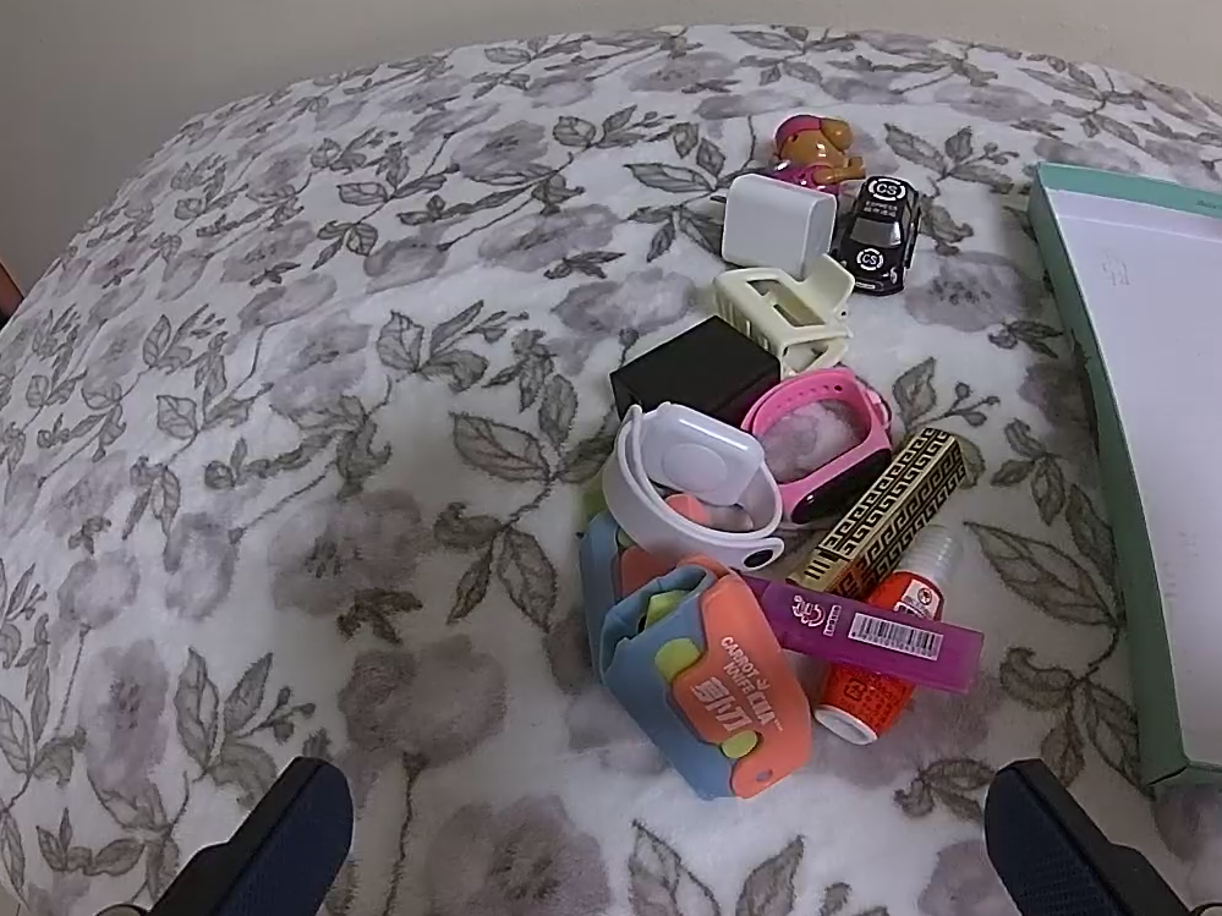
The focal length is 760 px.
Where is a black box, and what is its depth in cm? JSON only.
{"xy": [711, 369], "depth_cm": 26.9}
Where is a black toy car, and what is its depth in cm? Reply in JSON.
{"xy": [881, 226], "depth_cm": 30.1}
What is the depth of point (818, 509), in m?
0.26
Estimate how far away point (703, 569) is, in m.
0.19
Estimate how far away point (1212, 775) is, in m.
0.17
